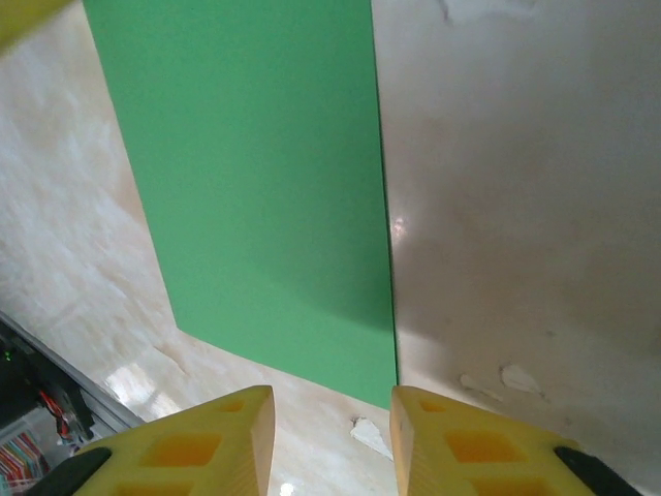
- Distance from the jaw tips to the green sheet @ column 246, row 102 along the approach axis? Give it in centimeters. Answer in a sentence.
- The gripper's remaining advance to be level with the green sheet @ column 246, row 102 is 4 centimeters.
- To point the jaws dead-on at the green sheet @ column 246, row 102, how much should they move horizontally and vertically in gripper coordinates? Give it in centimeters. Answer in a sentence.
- In the end effector's frame, pointing the fingers straight at the green sheet @ column 246, row 102 calls for a shift of 2 centimeters to the left and 6 centimeters up.
